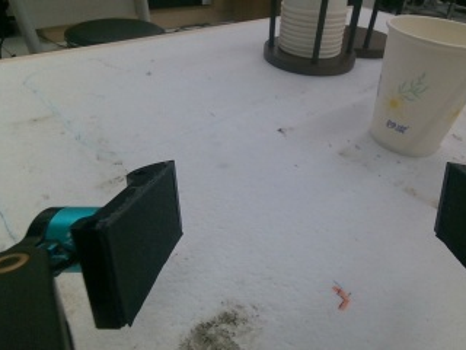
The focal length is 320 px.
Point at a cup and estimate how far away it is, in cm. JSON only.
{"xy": [441, 51], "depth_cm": 17.9}
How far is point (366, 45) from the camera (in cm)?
38.8
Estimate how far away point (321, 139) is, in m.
0.238
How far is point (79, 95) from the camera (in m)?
0.258
